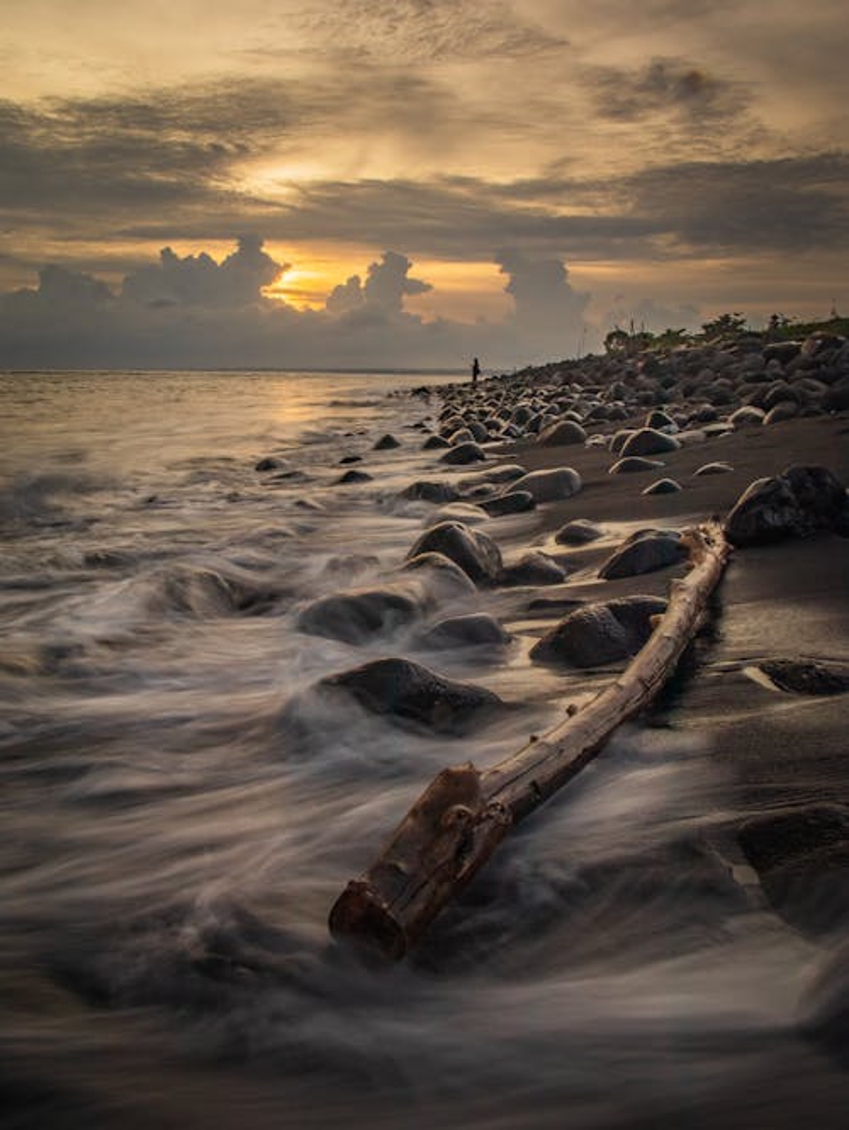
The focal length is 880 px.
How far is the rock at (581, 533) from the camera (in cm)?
666.8
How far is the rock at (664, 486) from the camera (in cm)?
784.8
